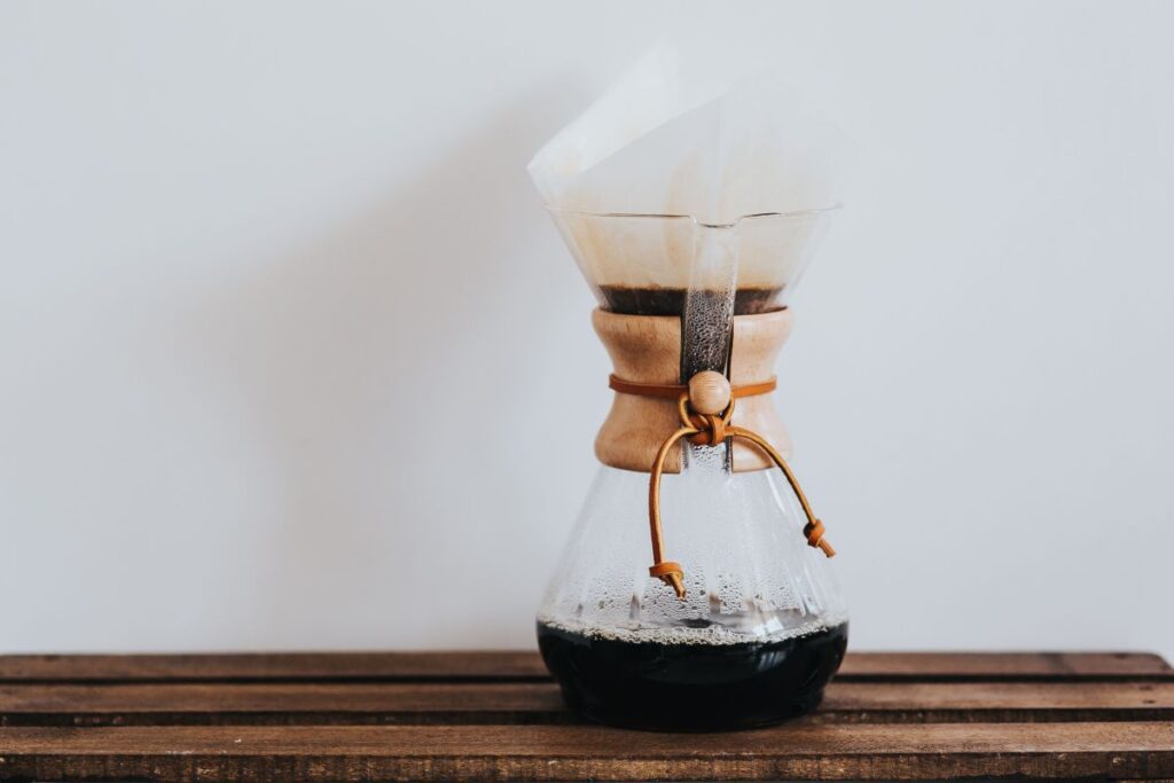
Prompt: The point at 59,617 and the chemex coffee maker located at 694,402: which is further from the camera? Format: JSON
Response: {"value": "point at 59,617"}

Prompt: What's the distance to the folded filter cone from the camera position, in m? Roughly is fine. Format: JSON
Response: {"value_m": 0.82}

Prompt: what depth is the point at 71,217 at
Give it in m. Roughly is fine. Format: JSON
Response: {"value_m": 0.96}

